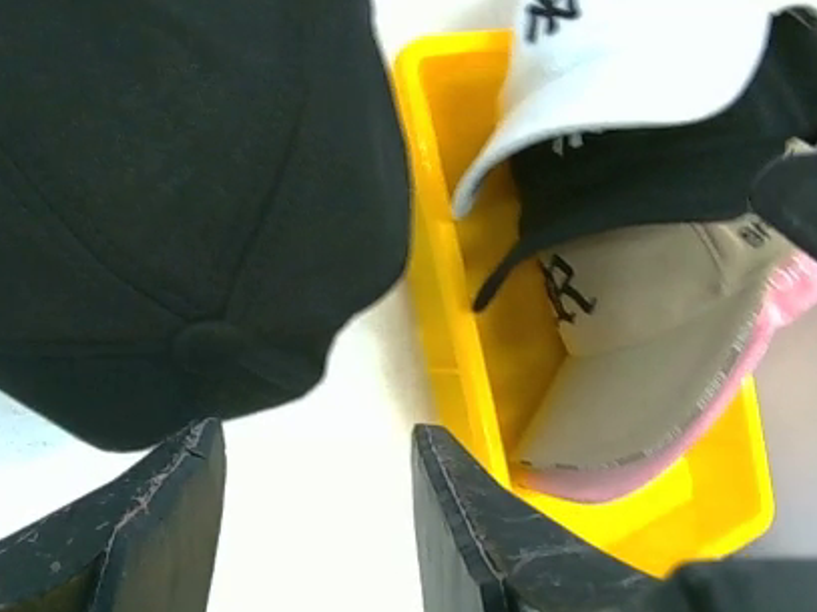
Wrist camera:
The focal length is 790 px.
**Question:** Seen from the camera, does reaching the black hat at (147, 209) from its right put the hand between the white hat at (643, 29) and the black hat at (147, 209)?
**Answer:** yes

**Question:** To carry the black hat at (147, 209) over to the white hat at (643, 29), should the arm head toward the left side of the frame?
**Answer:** no

